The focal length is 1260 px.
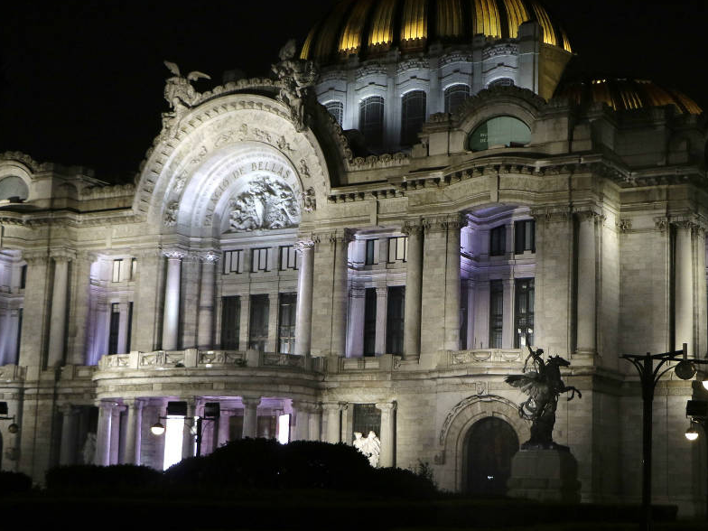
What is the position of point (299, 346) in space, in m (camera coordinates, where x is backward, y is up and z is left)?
(-58.63, -3.77, 2.55)

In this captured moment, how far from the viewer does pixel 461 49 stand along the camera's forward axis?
66.9m

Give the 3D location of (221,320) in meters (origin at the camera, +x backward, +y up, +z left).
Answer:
(-65.34, -2.84, 6.88)

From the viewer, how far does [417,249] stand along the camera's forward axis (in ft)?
183

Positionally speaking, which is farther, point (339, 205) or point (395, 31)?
point (395, 31)

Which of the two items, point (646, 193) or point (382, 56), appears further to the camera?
point (382, 56)

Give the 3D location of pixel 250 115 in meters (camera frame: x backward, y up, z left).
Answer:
(-61.61, 7.36, 5.06)

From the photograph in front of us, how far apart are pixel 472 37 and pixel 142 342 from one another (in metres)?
23.7

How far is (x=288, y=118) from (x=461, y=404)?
656 inches

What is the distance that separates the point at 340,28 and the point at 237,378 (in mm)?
25900

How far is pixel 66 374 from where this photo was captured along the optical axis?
64495 millimetres

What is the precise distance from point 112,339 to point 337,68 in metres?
19.5

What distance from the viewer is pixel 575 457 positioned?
165 feet

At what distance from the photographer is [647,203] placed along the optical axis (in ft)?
181

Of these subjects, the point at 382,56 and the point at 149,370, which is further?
the point at 382,56

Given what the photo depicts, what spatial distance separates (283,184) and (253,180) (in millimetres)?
1801

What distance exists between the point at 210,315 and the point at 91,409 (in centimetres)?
824

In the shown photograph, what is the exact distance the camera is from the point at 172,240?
6370 cm

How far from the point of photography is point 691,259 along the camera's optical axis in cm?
5439

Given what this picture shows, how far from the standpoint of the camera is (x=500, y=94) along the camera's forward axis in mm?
55336

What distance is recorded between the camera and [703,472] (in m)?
53.2
